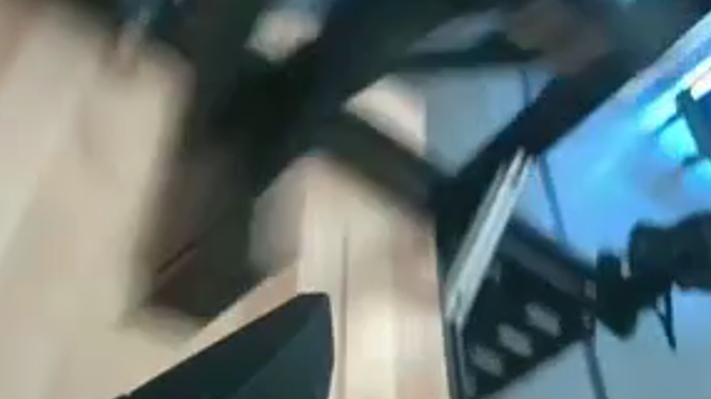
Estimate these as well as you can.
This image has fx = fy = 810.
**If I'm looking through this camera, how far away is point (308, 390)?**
9.6 centimetres

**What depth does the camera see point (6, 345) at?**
41.6 centimetres

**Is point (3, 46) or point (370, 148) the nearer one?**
point (3, 46)

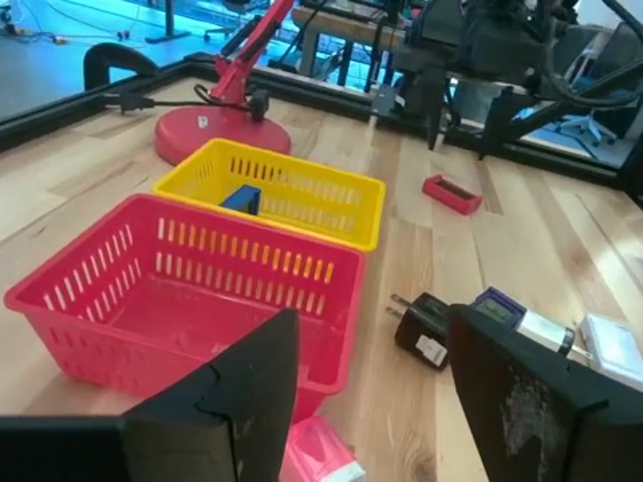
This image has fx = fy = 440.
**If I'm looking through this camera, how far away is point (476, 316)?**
9.6 centimetres

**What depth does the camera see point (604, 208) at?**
60.7 centimetres

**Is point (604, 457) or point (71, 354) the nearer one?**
point (604, 457)

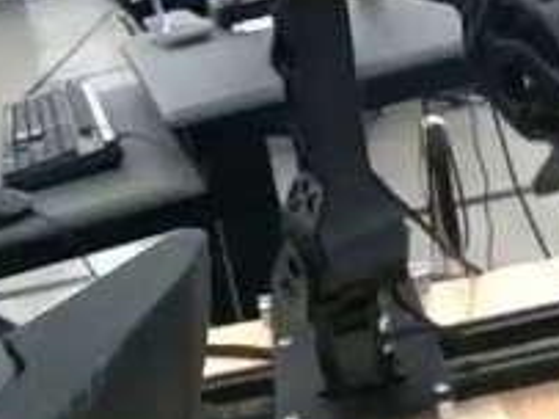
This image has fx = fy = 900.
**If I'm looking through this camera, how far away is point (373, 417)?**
63.4 centimetres

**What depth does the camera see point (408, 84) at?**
110.7 centimetres

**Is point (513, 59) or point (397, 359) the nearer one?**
point (513, 59)

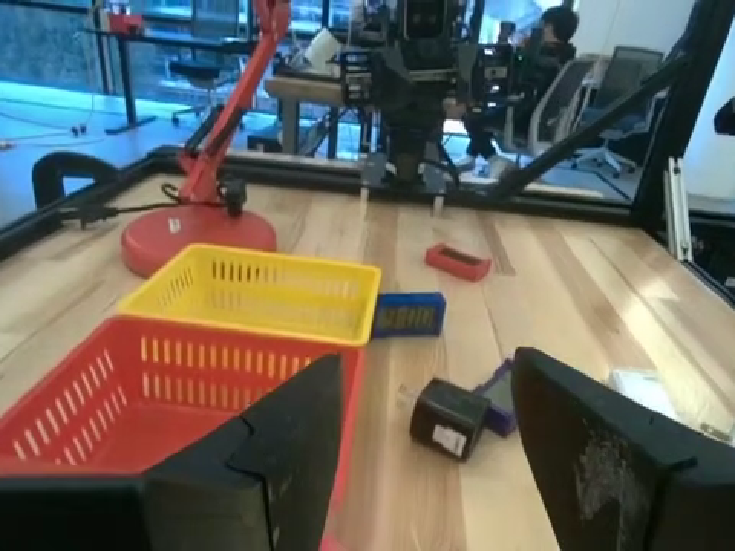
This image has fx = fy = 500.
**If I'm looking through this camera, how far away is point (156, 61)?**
473.5 centimetres

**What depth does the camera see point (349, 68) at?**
53.5 centimetres

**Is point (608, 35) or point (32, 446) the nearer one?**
point (32, 446)

